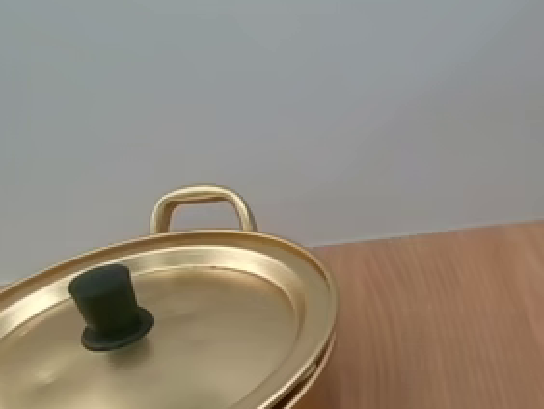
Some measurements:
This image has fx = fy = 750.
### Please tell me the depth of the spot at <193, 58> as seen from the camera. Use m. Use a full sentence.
In camera coordinates, the spot at <193, 58> has a depth of 0.46 m.

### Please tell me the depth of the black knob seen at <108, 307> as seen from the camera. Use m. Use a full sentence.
In camera coordinates, the black knob seen at <108, 307> has a depth of 0.28 m.

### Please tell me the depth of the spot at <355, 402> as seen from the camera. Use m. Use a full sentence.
In camera coordinates, the spot at <355, 402> has a depth of 0.35 m.

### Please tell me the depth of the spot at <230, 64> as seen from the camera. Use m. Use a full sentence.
In camera coordinates, the spot at <230, 64> has a depth of 0.46 m.

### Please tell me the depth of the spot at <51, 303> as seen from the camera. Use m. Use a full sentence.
In camera coordinates, the spot at <51, 303> has a depth of 0.35 m.

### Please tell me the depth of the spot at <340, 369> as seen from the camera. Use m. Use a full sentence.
In camera coordinates, the spot at <340, 369> has a depth of 0.37 m.

